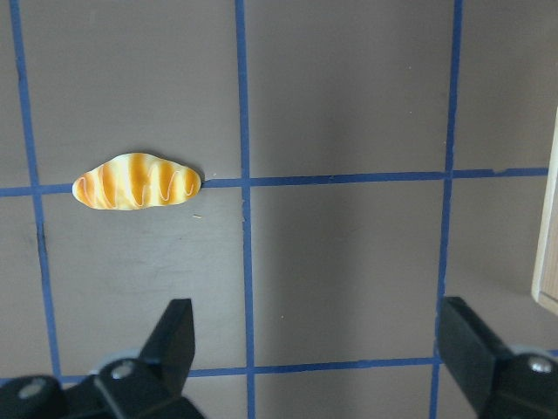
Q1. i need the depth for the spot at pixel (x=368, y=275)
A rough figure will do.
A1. 50 centimetres

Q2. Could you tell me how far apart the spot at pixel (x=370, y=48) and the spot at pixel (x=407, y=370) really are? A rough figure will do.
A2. 40 centimetres

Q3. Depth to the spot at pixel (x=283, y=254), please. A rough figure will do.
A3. 49 centimetres

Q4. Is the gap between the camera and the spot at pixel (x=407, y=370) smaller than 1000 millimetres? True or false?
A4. true

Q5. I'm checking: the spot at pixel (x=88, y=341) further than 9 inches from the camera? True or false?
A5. true

